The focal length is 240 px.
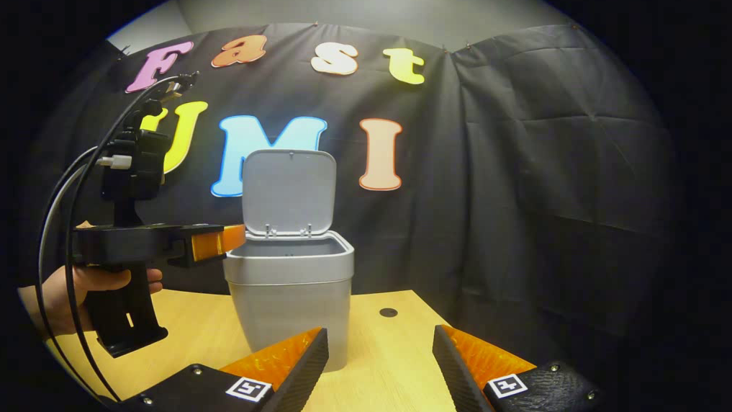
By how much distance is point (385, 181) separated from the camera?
0.80 metres

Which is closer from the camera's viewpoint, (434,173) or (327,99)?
(327,99)

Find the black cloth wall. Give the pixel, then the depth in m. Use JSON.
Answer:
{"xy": [538, 183], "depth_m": 0.628}

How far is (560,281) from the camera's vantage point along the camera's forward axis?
534 millimetres

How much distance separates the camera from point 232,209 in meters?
0.62

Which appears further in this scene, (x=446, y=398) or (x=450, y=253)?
(x=450, y=253)

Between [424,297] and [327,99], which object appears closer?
[327,99]

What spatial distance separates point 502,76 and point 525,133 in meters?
0.33

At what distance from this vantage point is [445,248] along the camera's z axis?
34.23 inches

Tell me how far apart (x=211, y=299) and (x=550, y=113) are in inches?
53.36

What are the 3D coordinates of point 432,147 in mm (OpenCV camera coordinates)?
(252, -265, 844)

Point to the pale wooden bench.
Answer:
(373,406)

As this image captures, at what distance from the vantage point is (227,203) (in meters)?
0.62

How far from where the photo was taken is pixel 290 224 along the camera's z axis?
0.47 meters

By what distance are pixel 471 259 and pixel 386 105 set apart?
769 millimetres

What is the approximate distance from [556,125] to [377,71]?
709 millimetres

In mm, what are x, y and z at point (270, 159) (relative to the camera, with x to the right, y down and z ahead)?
(-191, -109, 423)

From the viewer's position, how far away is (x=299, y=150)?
443 mm

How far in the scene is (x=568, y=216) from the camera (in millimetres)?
534
